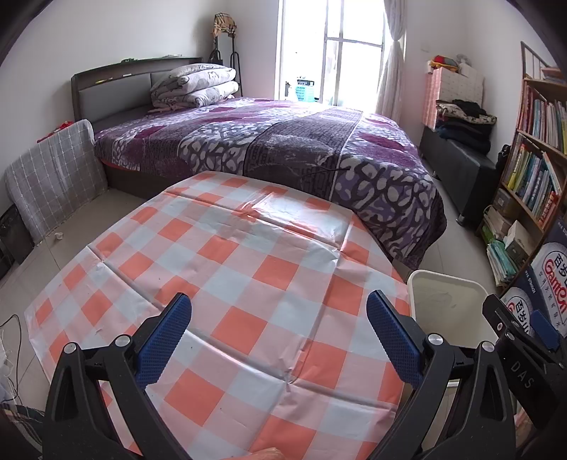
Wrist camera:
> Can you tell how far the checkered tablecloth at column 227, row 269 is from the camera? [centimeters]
34.3cm.
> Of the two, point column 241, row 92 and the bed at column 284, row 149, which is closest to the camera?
The bed at column 284, row 149.
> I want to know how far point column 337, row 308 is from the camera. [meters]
0.293m.
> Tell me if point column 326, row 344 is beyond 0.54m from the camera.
Nope.
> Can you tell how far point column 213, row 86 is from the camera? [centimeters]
149.1cm.
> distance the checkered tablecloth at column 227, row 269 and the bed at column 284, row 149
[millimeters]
381mm.
